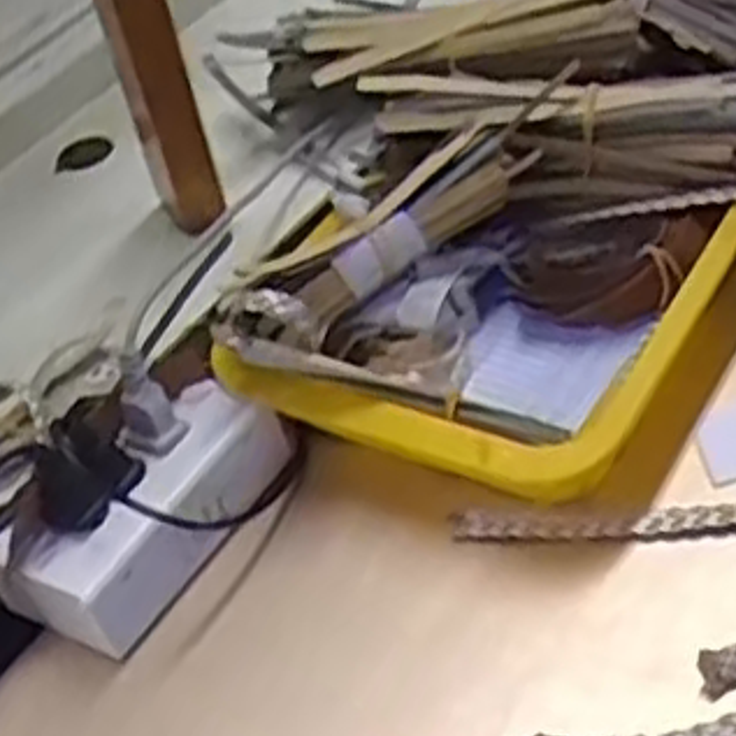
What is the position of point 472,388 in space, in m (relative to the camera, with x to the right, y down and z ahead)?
(0.047, 0.009, 0.595)

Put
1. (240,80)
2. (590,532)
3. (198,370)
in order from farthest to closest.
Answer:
(240,80), (198,370), (590,532)

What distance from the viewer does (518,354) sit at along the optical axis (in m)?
0.601

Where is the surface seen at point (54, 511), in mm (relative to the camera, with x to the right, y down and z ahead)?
(-126, 58, 533)

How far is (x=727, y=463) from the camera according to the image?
21.35 inches

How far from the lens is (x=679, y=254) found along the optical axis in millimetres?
618

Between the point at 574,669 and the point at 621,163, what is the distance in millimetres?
253

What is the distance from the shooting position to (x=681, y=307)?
1.852 feet

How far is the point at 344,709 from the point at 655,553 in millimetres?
134

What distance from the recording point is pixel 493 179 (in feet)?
1.974

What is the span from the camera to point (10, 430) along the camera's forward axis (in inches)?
22.66

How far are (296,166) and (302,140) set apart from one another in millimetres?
14

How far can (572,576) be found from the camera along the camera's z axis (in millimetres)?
512

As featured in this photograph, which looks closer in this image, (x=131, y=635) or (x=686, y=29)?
(x=131, y=635)

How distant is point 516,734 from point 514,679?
20mm

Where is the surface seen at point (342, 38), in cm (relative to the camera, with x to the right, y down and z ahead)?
(-1.3, -17.1, 68.0)

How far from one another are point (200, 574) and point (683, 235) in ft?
0.886

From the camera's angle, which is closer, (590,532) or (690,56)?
(590,532)

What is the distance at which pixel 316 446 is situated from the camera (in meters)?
0.589

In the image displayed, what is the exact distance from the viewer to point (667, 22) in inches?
28.81

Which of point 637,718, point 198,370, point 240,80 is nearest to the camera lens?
point 637,718

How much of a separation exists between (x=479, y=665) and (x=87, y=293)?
296 millimetres

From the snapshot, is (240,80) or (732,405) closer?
(732,405)
